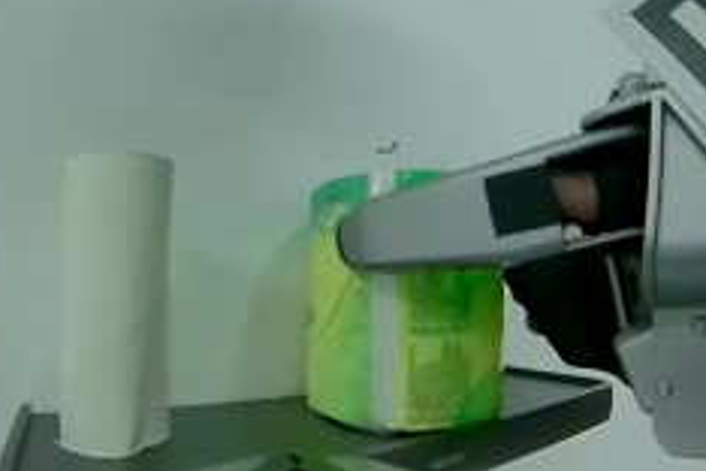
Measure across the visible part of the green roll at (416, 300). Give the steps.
Actual span ≈ 7.9 cm
Endpoints: (312, 300), (502, 300)
Span in pixels = 502 - 312 = 190 px
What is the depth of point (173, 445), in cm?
15.3
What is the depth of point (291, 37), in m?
0.253
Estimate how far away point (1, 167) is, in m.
0.180
